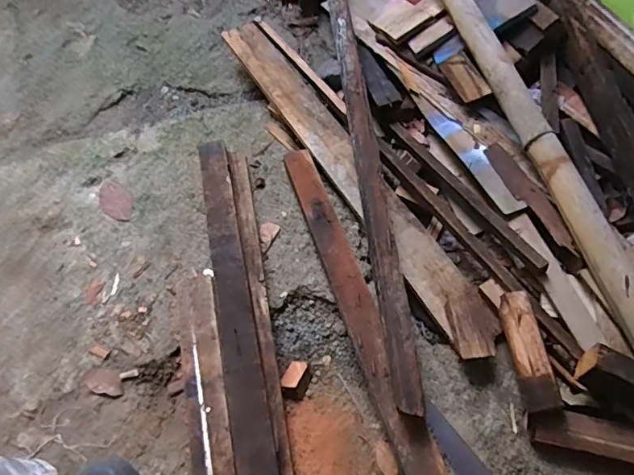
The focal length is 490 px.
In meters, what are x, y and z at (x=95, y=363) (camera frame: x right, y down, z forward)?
(-0.399, 0.229, 0.927)

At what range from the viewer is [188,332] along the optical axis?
2.786ft

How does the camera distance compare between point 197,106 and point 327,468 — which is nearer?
point 327,468

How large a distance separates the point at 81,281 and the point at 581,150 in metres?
1.029

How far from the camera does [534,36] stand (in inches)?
41.79

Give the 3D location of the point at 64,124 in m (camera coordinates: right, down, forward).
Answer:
(-0.645, -0.290, 1.316)

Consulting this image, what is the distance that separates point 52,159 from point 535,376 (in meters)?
1.152

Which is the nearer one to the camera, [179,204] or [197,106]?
[179,204]

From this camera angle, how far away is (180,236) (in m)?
1.074

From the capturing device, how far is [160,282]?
3.310 feet

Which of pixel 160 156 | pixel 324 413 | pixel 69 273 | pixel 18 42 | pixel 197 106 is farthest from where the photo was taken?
pixel 18 42

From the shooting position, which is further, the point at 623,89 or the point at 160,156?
the point at 160,156

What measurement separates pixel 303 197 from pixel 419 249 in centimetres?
27.9

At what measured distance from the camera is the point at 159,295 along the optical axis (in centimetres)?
99.2

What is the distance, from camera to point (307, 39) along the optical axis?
1472 millimetres

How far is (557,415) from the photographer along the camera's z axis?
0.763 meters

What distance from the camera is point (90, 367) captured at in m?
0.924

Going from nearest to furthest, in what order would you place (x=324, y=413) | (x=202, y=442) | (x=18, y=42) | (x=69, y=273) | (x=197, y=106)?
(x=202, y=442)
(x=324, y=413)
(x=69, y=273)
(x=197, y=106)
(x=18, y=42)

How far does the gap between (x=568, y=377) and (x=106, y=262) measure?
0.907 metres

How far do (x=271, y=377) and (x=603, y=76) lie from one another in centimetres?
87.4

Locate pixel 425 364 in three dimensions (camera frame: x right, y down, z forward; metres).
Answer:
(0.194, 0.226, 0.867)

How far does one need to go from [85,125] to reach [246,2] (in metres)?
0.657

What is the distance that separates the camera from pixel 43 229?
110.8 centimetres
